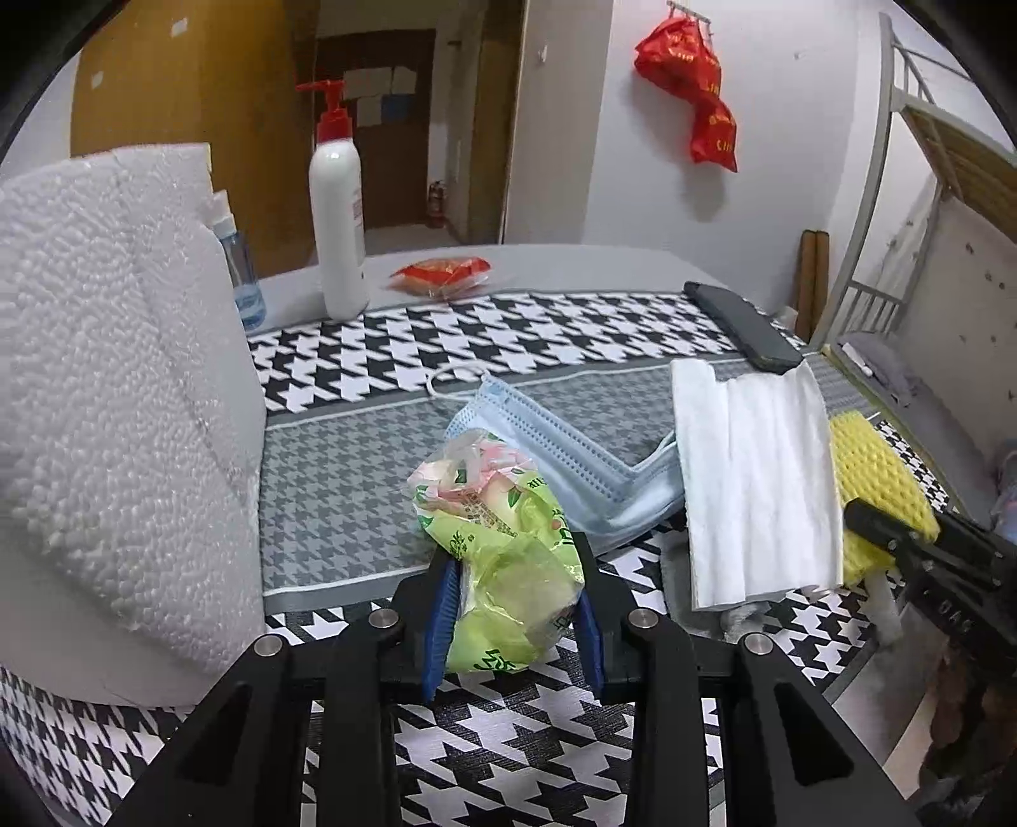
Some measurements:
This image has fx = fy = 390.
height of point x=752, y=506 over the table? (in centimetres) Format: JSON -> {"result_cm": 3.6}
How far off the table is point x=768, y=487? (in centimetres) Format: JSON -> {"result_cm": 4.1}
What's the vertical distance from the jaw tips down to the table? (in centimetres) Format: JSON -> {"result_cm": 2.5}
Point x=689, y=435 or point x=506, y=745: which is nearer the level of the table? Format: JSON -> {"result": "point x=506, y=745"}
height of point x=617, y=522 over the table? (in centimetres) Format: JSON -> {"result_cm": 2.6}
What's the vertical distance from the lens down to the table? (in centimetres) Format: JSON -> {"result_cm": 14.2}
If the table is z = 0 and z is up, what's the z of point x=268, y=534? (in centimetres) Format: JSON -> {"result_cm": 0.0}
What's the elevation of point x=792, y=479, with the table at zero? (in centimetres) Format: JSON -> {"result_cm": 4.5}
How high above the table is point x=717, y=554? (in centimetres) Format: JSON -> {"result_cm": 2.8}
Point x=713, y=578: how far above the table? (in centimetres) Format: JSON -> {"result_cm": 2.6}
